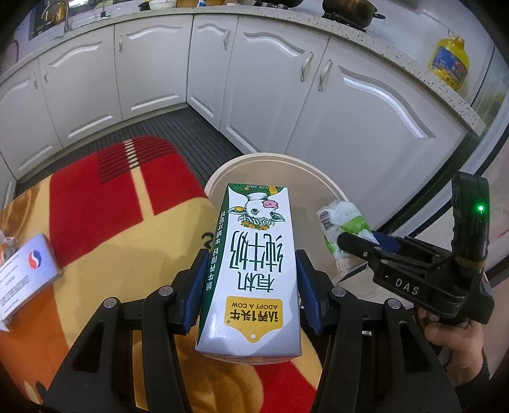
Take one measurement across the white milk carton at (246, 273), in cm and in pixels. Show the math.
Actual size ≈ 4.6 cm
Endpoints: (207, 269), (296, 278)
Size in the image = √((296 − 207)² + (278 − 269)²) = 89 px
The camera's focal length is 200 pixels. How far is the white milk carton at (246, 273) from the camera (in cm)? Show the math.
Distance from the camera = focal length × actual size / size in the image = 200 × 4.6 / 89 = 10.3 cm
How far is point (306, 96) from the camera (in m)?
0.538
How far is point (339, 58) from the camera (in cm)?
38.2
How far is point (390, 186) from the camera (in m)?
0.454
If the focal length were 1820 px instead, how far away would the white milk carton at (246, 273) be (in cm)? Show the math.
Distance from the camera = focal length × actual size / size in the image = 1820 × 4.6 / 89 = 94.1 cm
